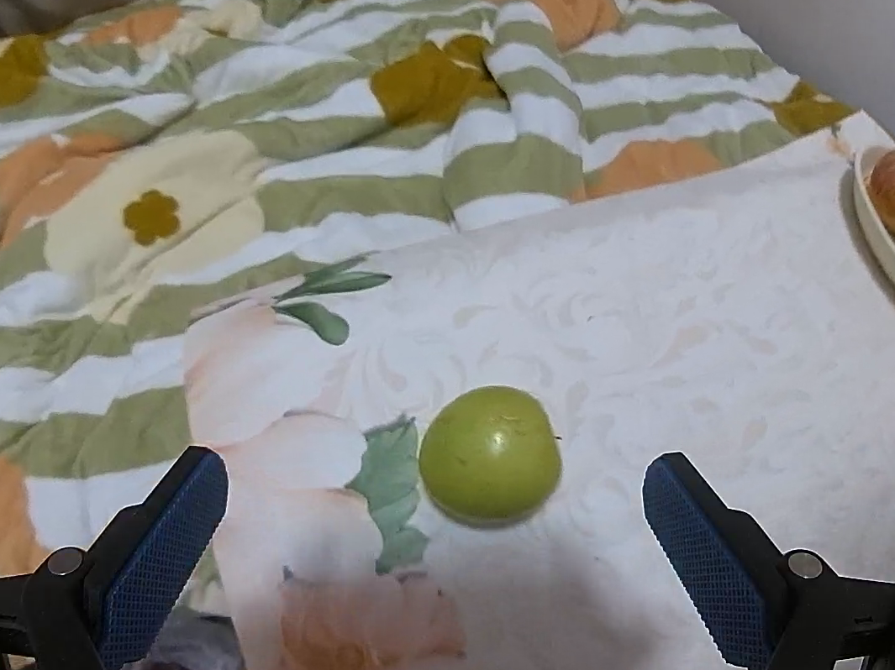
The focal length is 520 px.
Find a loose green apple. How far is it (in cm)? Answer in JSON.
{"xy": [490, 454], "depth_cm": 17.9}
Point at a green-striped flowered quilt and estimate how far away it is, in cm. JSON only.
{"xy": [148, 173], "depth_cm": 51.4}
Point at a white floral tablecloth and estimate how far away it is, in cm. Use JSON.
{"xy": [694, 341], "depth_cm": 25.6}
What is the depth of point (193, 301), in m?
0.476
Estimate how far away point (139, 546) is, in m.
0.070
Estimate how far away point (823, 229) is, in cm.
30.5
